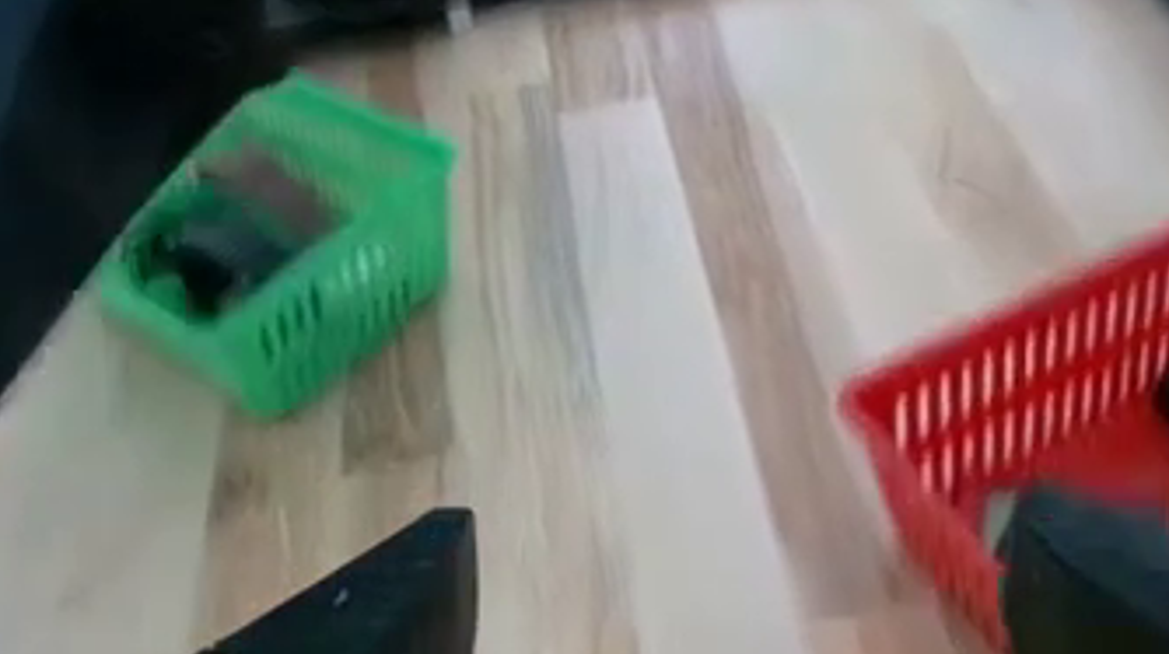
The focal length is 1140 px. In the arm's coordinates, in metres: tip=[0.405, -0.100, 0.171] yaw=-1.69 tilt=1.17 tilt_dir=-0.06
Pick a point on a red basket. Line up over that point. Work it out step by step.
Red basket: at (1009, 407)
Spot straight below the gripper: below the picture
Error right in the picture ≈ 0.077 m
Error up in the picture ≈ 0.159 m
Picture right, in the arm's axes = (cos(yaw), sin(yaw)) = (cos(-1.69), sin(-1.69)) = (-0.119, -0.993)
Picture up, in the arm's axes = (-sin(yaw), cos(yaw)) = (0.993, -0.119)
Move = error right × picture right + error up × picture up = 0.077 × (-0.119, -0.993) + 0.159 × (0.993, -0.119) = (0.149, -0.095) m
New position = tip + move = (0.405, -0.100) + (0.149, -0.095) = (0.554, -0.195) m
Distance to move = √(0.149² + (-0.095)²) = 0.177 m
Already lined up (within 0.02 m)? 0.177 ≥ 0.02, so no
